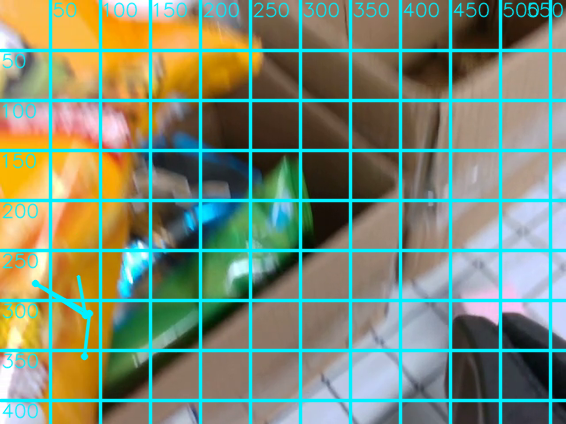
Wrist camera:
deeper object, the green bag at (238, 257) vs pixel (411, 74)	Pixel (411, 74)
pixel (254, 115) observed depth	38.1 cm
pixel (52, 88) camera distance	21.2 cm
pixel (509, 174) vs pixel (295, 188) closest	Pixel (295, 188)
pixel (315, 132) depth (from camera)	32.0 cm
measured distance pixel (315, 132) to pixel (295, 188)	4.8 cm
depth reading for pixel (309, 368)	35.1 cm
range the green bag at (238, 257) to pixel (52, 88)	11.4 cm
